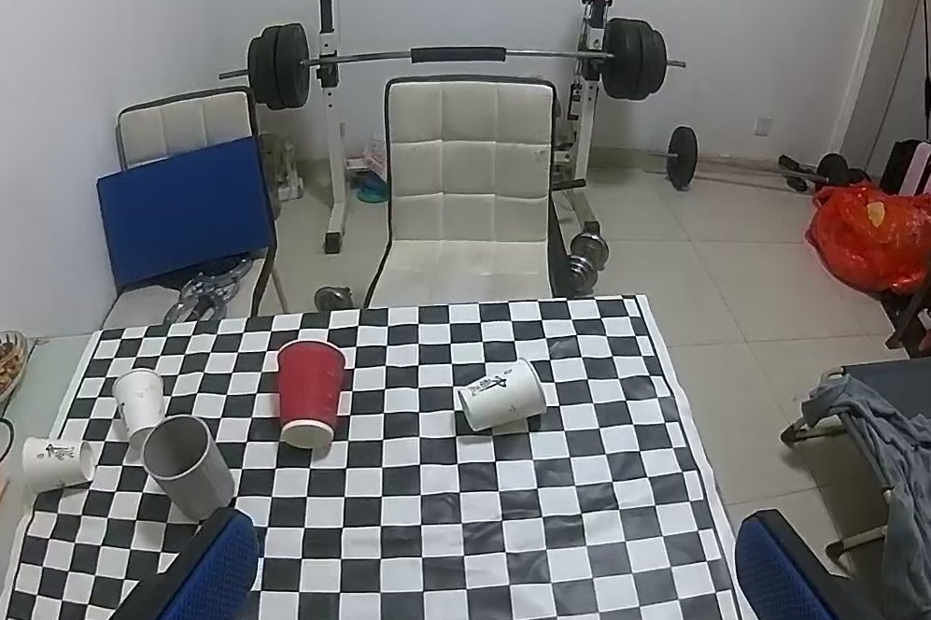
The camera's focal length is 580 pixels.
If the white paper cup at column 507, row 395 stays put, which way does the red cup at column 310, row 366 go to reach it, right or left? right
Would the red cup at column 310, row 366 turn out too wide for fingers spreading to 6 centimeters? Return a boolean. True
